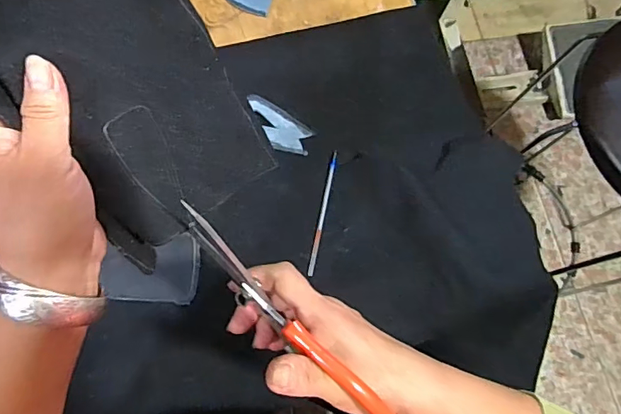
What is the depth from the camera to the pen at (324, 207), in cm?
47.5
